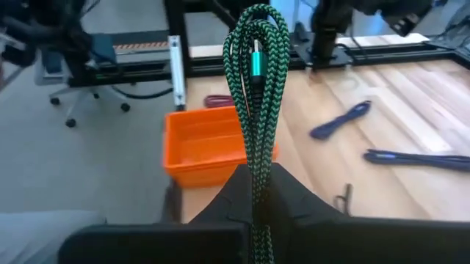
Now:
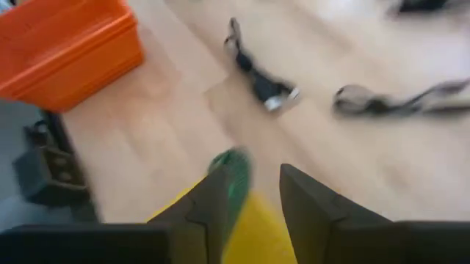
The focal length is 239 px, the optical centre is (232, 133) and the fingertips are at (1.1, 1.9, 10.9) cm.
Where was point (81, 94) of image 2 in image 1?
[203, 184]
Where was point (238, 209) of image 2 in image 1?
out of view
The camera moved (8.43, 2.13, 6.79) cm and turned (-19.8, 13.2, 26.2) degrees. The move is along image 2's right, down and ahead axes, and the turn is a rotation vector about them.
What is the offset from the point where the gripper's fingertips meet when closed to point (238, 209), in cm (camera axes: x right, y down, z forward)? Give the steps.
In image 1: out of view, so can't triangulate
Estimated depth ≈ 14.5 cm
Right of the camera = (x - centre x) · depth / focal length = (238 - 232) · 14.5 / 239 = 0.4 cm
Down from the camera = (y - centre y) · depth / focal length = (209 - 133) · 14.5 / 239 = 4.6 cm
Offset = (right, down, depth) - fingertips = (0.4, 4.6, 14.5) - (1.1, 1.9, 10.9) = (-0.7, 2.7, 3.6) cm
Between the fingers? no
